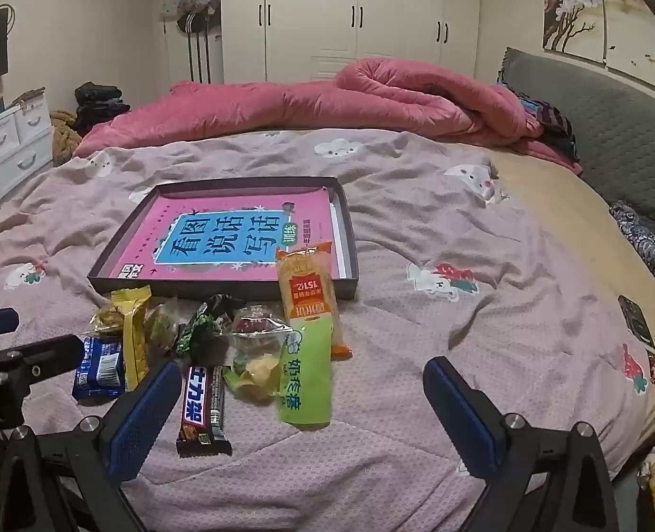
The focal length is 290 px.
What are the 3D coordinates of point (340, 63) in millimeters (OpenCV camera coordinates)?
(152, -1806, 2154)

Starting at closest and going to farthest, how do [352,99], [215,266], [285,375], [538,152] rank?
[285,375]
[215,266]
[352,99]
[538,152]

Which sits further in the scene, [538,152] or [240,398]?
[538,152]

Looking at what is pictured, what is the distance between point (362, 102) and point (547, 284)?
2.304ft

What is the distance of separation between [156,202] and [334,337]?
0.368 metres

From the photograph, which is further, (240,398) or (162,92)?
(162,92)

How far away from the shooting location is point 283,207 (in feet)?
1.356

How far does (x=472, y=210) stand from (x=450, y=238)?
0.090 m

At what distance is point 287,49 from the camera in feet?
6.680

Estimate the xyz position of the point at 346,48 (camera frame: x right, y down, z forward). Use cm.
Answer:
(20.6, -192.3, 204.9)

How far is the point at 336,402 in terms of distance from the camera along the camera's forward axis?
0.202m

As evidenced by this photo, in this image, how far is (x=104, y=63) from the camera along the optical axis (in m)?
1.483

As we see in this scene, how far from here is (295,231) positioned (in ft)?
1.221

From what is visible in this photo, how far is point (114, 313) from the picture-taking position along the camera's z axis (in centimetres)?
20.7

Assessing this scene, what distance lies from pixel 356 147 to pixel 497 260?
0.364m

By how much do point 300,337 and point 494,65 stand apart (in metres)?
3.251

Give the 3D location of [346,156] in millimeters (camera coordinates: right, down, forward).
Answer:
(38, -209, 528)

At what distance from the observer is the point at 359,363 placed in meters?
0.228

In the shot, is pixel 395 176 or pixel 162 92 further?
pixel 162 92

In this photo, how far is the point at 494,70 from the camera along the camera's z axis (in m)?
2.078

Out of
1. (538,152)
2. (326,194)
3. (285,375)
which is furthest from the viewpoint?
(538,152)

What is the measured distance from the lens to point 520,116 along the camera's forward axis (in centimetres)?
87.7

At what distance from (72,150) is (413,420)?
1907 millimetres
